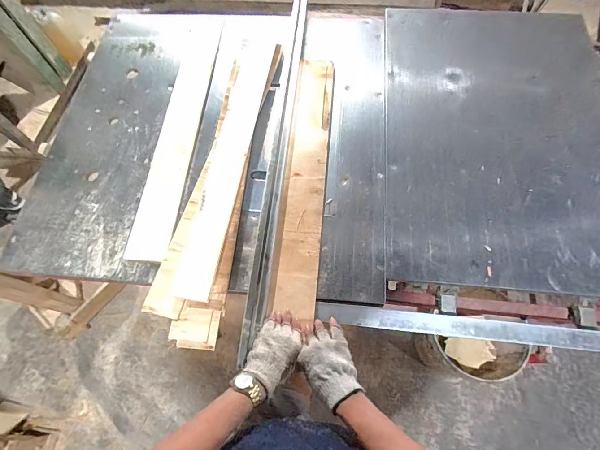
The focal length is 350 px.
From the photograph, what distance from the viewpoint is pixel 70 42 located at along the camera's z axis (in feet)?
5.029

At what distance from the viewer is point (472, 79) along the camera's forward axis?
36.62 inches

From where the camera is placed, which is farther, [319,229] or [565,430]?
[565,430]

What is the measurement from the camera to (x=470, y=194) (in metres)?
0.779

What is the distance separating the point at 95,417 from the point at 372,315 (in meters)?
1.168

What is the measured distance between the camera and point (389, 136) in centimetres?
85.6

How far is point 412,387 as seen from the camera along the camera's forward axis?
123.8 centimetres

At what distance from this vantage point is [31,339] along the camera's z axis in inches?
54.19

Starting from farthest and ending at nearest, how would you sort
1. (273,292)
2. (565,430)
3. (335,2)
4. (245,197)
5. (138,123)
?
1. (335,2)
2. (565,430)
3. (138,123)
4. (245,197)
5. (273,292)

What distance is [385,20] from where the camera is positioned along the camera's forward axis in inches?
39.72

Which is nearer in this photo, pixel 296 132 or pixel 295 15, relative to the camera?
pixel 296 132

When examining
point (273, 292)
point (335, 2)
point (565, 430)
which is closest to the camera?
point (273, 292)

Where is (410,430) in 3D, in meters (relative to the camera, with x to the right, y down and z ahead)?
(0.380, 0.704, 1.184)

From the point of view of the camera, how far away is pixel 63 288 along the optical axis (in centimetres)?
127.7

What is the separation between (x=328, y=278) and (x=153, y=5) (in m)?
1.664

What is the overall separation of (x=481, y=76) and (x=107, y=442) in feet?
5.496

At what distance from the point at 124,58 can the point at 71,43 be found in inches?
33.99

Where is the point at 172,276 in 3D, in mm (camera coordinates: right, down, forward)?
(-264, 106, 716)

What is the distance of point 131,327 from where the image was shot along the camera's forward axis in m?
1.343

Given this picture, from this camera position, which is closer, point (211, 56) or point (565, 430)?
point (211, 56)

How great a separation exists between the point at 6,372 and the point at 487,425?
1769 millimetres

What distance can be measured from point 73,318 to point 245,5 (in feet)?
5.126

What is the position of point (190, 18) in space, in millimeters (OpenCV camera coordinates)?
(-325, -614, 1029)
